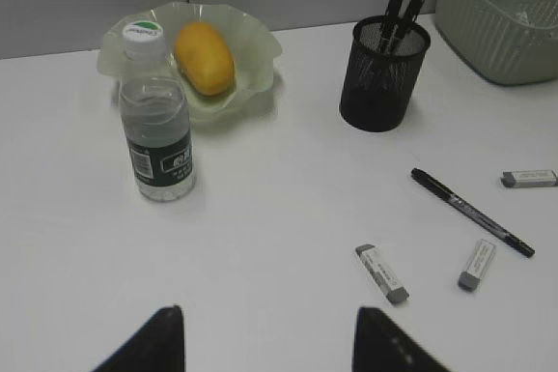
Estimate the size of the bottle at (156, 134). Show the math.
True size ≈ 16.4 cm
Edge pixels: (143, 22), (165, 200)
Apparent size = √((165 − 143)² + (200 − 22)²) = 179 px
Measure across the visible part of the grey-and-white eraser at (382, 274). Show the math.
True size ≈ 6.2 cm
Edge pixels: (363, 245), (401, 301)
Apparent size = √((401 − 363)² + (301 − 245)²) = 68 px
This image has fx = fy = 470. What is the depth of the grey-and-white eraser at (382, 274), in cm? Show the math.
Distance = focal length × true size ÷ apparent size = 470 × 6.2 ÷ 68 = 42.9 cm
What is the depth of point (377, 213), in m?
0.474
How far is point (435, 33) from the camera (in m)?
0.699
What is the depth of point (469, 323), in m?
0.401
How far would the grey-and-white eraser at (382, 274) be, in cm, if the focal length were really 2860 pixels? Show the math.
Distance = focal length × true size ÷ apparent size = 2860 × 6.2 ÷ 68 = 260.8 cm
